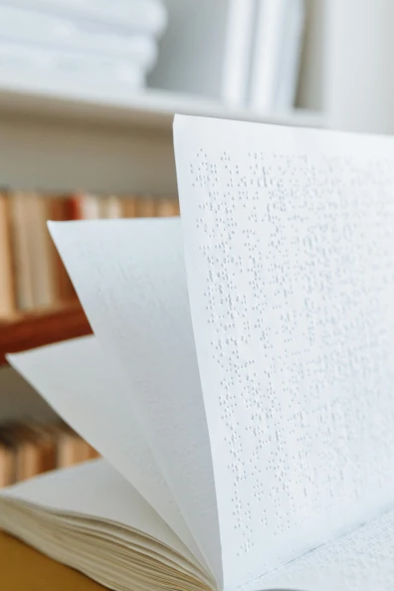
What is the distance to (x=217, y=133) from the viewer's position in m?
0.31

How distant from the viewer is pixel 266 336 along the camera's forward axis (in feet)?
1.03

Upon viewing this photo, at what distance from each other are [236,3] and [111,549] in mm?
871

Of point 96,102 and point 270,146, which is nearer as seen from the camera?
point 270,146

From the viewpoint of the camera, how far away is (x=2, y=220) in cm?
93

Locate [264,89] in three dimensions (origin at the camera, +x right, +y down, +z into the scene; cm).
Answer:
(10, -31, 108)

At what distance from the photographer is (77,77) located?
93cm

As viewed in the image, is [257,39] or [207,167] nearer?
[207,167]

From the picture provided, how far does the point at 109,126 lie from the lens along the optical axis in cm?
118

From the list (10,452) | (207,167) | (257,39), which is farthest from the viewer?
(257,39)

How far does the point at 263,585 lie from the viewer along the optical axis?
0.28m

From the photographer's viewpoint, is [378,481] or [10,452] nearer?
[378,481]

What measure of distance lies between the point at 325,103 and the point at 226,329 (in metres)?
0.90

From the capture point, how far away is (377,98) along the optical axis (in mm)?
1398

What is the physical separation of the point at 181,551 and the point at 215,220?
14cm

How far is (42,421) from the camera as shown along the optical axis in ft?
3.89

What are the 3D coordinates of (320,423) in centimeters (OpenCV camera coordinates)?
(6, 6, 33)

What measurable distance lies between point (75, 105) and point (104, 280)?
0.64 m

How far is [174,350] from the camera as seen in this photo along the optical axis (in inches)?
13.2

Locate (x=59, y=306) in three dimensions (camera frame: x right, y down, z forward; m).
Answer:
(-0.18, 0.01, 0.93)

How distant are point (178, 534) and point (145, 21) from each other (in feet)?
2.64

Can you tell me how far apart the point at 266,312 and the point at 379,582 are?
0.12 m

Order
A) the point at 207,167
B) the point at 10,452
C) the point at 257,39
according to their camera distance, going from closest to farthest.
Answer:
the point at 207,167 → the point at 10,452 → the point at 257,39
